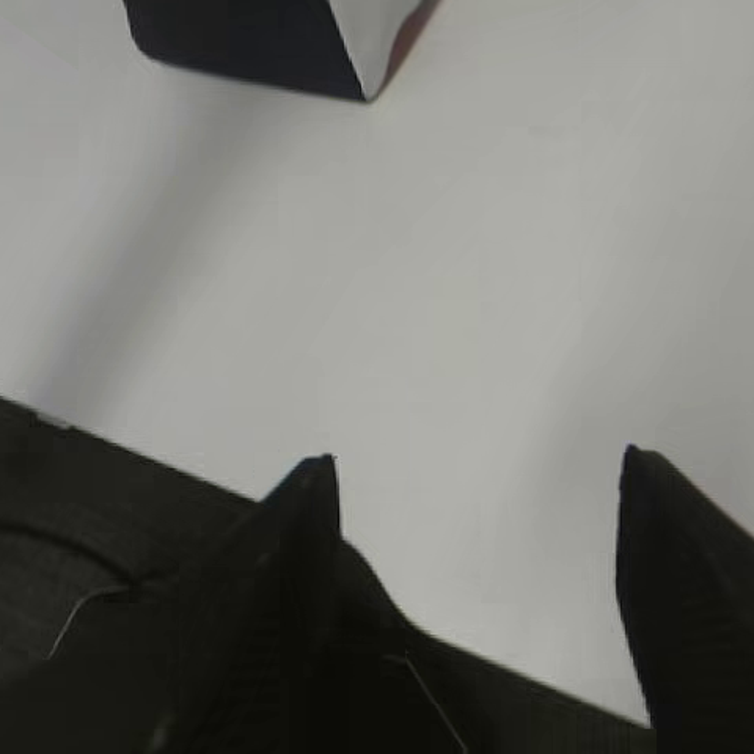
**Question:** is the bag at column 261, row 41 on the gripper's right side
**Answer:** no

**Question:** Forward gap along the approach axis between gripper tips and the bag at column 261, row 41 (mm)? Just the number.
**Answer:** 322

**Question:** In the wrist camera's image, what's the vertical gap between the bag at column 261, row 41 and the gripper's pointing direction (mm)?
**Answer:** 51 up

